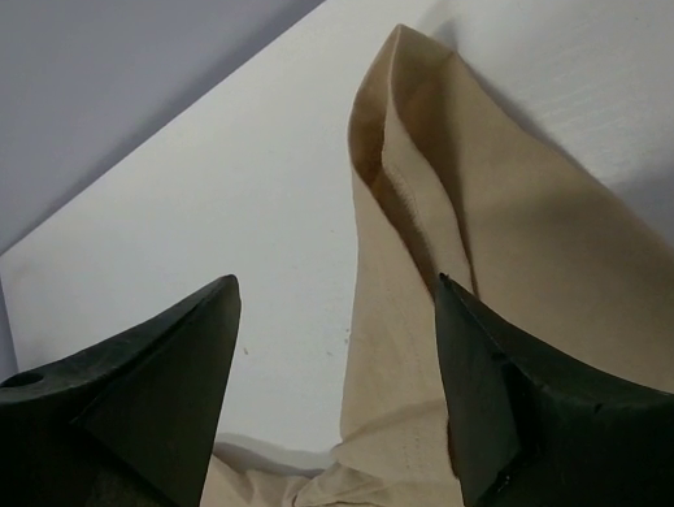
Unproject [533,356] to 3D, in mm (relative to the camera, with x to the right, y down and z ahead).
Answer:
(34, 18, 89)

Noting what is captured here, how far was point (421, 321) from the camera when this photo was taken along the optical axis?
0.642 ft

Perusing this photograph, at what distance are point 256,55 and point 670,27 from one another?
0.577 ft

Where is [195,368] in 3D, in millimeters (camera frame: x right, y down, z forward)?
(-30, 25, 112)

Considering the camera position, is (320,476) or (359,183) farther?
(320,476)

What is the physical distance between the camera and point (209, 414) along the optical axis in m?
0.124

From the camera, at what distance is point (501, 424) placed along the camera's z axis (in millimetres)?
82

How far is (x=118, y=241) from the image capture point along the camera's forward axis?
379 millimetres

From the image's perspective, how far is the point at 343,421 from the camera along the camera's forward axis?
23.2cm

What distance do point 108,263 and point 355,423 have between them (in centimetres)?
26.1

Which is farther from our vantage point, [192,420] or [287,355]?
[287,355]

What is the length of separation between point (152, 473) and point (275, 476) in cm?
19.9

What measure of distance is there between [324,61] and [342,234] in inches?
2.92

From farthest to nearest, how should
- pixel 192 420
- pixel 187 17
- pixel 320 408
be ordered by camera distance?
pixel 320 408
pixel 187 17
pixel 192 420

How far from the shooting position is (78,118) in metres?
0.290

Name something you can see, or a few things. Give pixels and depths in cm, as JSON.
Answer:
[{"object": "back wall", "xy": [124, 35], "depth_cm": 21.8}]

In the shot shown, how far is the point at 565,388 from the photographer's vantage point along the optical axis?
0.235ft

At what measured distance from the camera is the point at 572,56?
146 mm
